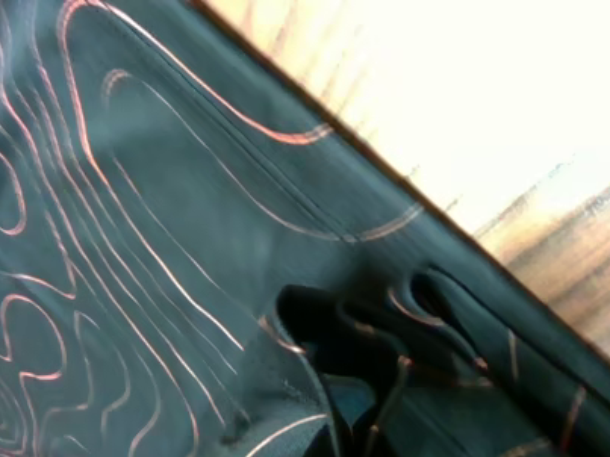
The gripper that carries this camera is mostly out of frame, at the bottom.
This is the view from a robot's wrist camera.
With the gripper as reference, the fabric located at x=261, y=369 sits to the left.
Counting only the direction the gripper points, the fabric located at x=261, y=369 is ahead of the jaw tips by 4.3 centimetres.
